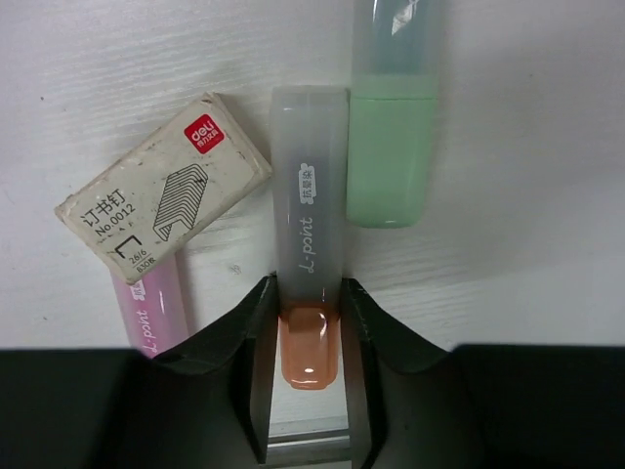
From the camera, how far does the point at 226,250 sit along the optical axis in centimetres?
14.2

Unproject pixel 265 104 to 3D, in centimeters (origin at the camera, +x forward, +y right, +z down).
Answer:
(11.8, -1.4, -3.9)

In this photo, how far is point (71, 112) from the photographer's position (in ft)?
0.393

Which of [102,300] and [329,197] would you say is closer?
[329,197]

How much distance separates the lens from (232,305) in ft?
0.507

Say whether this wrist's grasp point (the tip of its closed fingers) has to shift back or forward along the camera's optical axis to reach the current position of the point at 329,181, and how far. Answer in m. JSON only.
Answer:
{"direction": "back", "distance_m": 0.033}

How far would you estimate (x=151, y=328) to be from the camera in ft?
0.486

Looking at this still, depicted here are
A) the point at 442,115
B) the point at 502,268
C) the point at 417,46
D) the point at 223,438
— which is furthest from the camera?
the point at 502,268

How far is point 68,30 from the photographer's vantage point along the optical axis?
109 mm

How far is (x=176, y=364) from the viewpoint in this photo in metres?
0.066

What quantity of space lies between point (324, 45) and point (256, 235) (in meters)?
0.067

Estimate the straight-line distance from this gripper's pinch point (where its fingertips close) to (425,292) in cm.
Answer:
4.6

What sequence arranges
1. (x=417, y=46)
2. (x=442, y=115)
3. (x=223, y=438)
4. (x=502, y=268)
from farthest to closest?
(x=502, y=268), (x=442, y=115), (x=417, y=46), (x=223, y=438)

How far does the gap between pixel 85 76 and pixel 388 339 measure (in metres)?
0.115

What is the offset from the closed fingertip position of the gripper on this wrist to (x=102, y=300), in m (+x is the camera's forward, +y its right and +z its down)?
(0.006, -0.084, 0.007)

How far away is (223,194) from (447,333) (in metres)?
0.110

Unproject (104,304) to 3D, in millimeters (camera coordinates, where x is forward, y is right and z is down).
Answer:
(156, -83, 29)

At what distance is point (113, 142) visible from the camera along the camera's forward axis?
124 mm

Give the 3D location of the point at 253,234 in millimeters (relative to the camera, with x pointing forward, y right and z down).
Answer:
(139, -20, 1)

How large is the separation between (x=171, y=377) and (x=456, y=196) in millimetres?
114

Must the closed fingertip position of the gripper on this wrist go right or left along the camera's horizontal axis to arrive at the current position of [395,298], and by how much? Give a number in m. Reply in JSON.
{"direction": "right", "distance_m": 0.034}

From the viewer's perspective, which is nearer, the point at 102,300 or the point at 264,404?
the point at 264,404

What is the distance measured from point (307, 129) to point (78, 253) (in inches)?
3.96

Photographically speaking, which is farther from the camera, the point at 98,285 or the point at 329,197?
the point at 98,285

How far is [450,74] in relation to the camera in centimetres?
11.3

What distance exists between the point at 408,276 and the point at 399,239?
1.7 centimetres

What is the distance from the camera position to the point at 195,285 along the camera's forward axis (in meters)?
0.150
